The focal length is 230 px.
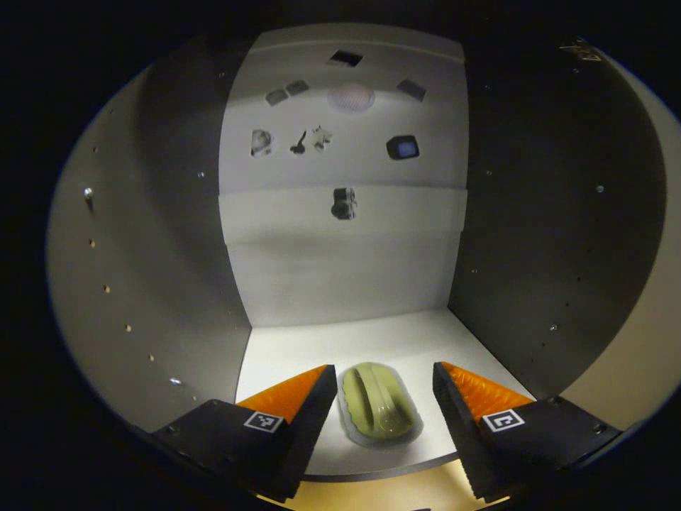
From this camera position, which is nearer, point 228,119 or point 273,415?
point 273,415

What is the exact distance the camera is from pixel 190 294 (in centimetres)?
18.5

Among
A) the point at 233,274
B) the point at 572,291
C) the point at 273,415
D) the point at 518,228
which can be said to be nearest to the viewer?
the point at 273,415

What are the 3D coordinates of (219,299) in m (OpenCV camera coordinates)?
(-0.154, 0.060, 0.252)

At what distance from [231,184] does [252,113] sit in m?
0.11

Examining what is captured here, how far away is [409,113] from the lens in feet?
0.82

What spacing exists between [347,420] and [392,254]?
10.44 inches

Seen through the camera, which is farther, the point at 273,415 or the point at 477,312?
the point at 477,312

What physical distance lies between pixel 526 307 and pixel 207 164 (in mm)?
427

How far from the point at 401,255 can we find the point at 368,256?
0.172ft

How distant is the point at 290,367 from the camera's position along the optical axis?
0.27 meters

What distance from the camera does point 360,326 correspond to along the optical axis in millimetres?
365

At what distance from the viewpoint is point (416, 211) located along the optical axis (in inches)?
12.15

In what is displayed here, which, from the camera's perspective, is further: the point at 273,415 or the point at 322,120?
the point at 322,120

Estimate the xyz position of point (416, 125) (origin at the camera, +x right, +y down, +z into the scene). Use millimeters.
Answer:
(98, -211, 259)

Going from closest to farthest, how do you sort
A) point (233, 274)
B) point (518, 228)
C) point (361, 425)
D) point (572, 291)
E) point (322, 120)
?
1. point (572, 291)
2. point (361, 425)
3. point (518, 228)
4. point (322, 120)
5. point (233, 274)

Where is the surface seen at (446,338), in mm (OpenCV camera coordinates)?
(166, 154, 314)

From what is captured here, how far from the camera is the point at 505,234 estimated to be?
0.750ft

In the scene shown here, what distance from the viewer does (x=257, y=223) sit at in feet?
0.96

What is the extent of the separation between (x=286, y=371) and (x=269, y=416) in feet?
0.73

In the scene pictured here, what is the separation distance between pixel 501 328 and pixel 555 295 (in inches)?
4.47

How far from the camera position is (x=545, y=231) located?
162 mm

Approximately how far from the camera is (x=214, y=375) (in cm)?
18.2
